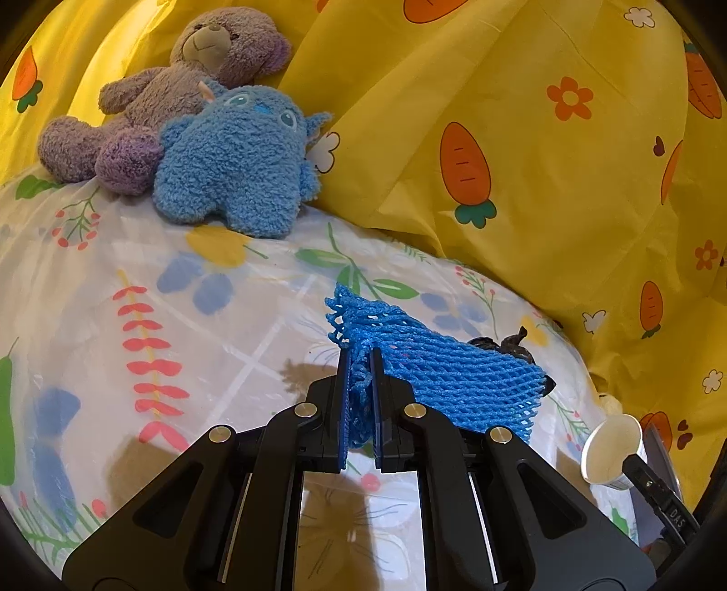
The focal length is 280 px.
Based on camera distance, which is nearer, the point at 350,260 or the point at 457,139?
the point at 350,260

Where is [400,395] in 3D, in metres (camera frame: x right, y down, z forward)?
(0.014, 0.036, 0.089)

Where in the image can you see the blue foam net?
(435, 368)

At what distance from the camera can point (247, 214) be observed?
254mm

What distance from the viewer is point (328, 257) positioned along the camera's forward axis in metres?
0.294

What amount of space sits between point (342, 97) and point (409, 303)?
0.285 meters

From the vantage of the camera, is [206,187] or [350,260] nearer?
[206,187]

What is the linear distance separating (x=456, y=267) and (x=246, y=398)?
1.167ft

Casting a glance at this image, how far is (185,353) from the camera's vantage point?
14.5cm

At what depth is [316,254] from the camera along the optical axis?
0.288 metres

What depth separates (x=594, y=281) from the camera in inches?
12.75

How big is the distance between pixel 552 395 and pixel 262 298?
36.0 centimetres

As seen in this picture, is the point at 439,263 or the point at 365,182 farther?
the point at 439,263

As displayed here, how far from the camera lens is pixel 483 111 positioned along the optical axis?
1.002 ft

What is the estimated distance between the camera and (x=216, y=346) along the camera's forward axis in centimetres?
16.2

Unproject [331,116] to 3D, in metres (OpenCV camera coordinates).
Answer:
(-0.037, -0.232, 0.317)

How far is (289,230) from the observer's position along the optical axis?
0.948 ft

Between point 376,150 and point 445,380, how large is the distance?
253mm
